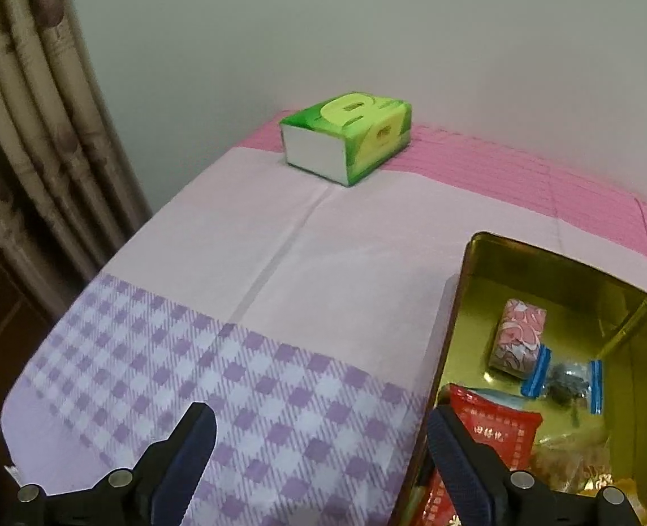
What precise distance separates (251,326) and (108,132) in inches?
32.60

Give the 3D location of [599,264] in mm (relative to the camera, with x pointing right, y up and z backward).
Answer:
(281, 11, -273)

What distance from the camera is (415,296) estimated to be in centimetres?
25.5

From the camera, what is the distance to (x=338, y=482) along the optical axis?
0.164 meters

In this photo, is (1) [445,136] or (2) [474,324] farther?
(1) [445,136]

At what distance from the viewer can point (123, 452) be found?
17.9 cm

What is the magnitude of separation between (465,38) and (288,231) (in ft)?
1.149

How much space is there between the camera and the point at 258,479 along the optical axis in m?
0.166

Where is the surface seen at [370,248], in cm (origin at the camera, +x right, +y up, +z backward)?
(4.0, 1.2, -29.5)

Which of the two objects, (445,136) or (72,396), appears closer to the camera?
(72,396)

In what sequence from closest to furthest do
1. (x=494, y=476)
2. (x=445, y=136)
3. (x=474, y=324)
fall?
1. (x=494, y=476)
2. (x=474, y=324)
3. (x=445, y=136)

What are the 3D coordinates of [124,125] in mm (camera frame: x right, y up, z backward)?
(-503, 373, -744)

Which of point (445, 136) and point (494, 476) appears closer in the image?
point (494, 476)

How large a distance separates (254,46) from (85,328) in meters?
0.487

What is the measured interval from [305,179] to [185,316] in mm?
203

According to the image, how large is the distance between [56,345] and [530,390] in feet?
1.274

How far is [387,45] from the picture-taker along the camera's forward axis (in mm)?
415

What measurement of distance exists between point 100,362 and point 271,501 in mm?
177

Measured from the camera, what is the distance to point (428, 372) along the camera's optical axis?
21.0 cm

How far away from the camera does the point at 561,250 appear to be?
0.943ft

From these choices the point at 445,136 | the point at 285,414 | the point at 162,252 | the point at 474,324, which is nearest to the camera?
the point at 285,414

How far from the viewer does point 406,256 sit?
0.286 meters

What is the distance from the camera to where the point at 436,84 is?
0.425 m
